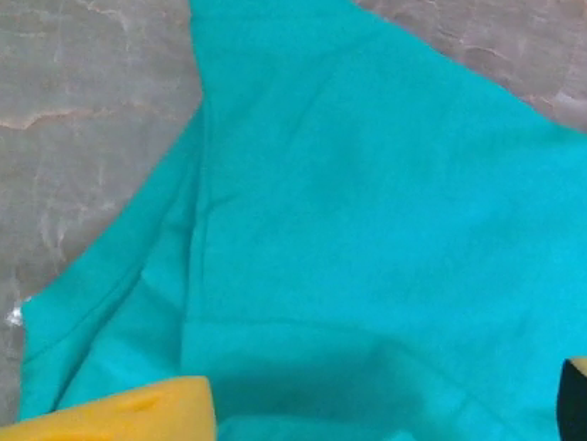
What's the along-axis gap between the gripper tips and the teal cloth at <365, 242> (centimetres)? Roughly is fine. About 11 centimetres.
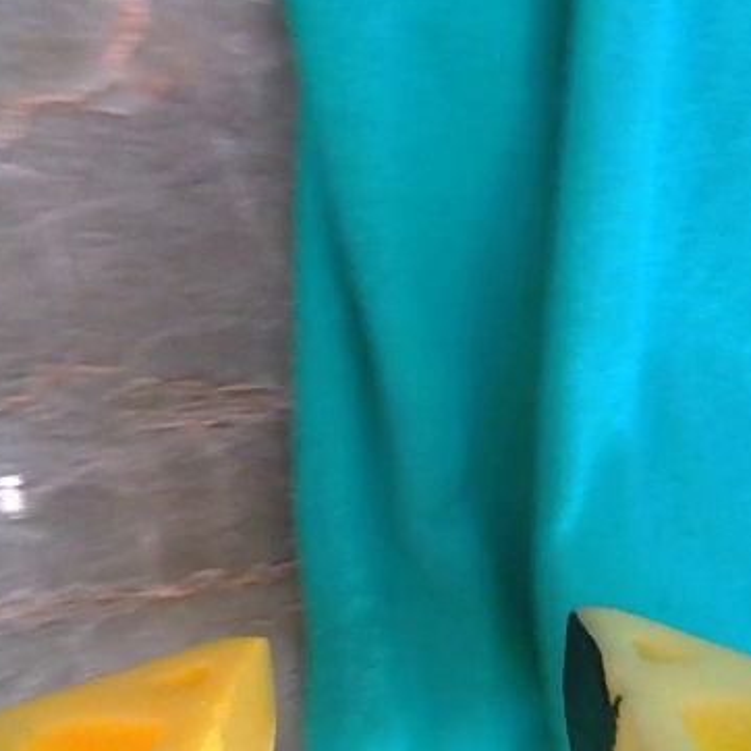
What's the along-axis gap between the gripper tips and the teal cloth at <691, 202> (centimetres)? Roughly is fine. About 4 centimetres.
